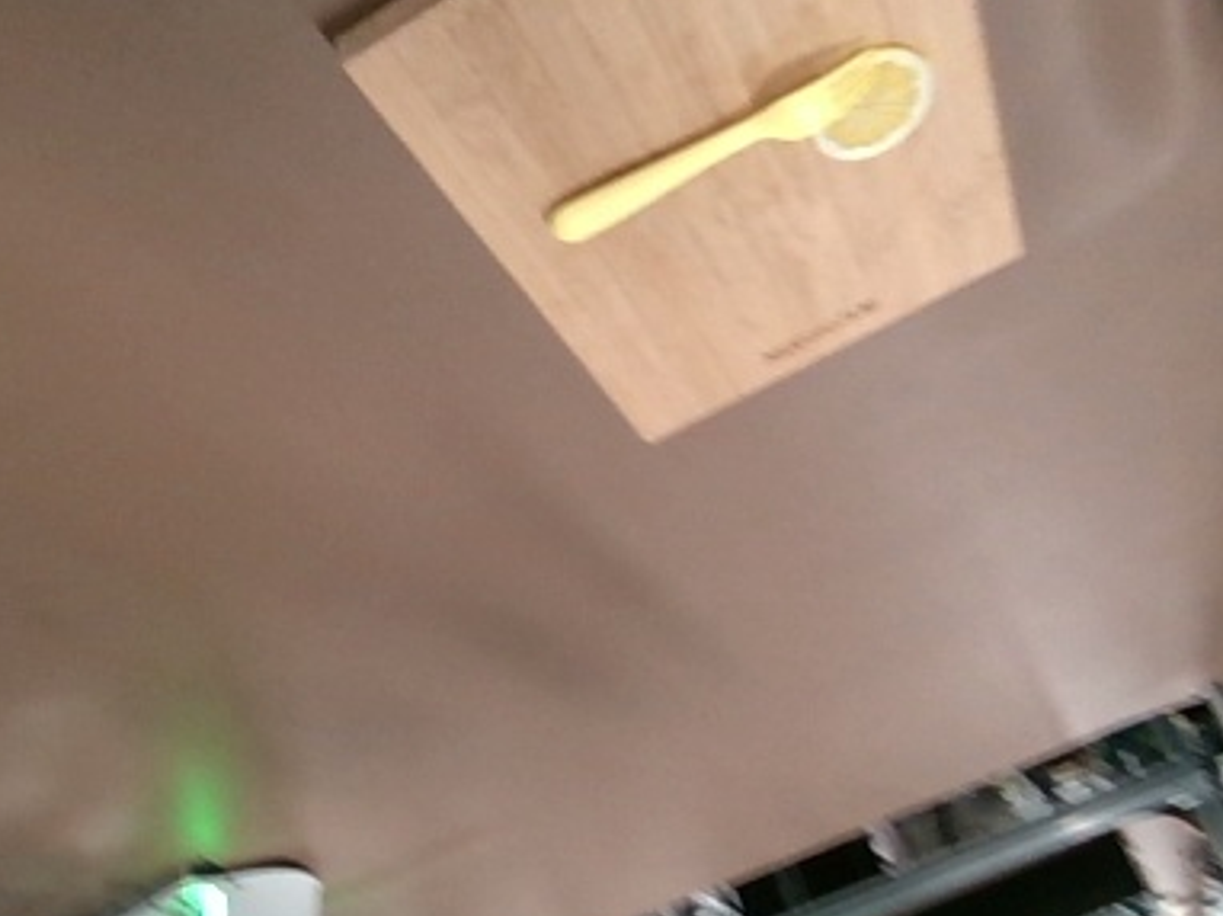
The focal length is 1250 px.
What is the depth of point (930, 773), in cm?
154.1
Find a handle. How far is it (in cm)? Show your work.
Pixel: (632, 190)
Edges: (552, 232), (764, 126)
Size in pixels = √((764 − 552)² + (232 − 126)²) = 237 px
Real size ≈ 10.6 cm
Distance = focal length × real size ÷ size in pixels = 1250 × 10.6 ÷ 237 = 55.9 cm
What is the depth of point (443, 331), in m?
0.640
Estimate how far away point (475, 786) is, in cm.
117.0
